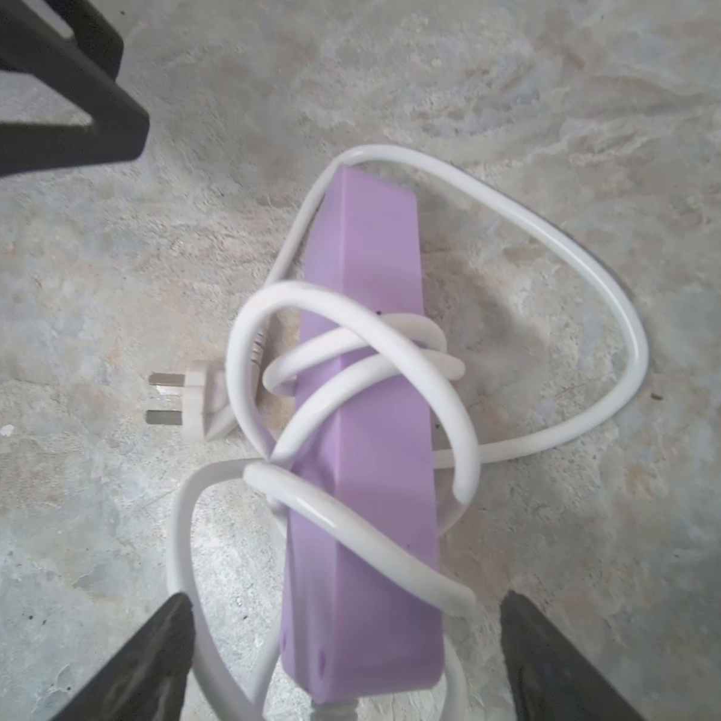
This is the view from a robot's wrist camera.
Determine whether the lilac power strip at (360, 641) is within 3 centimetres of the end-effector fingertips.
yes
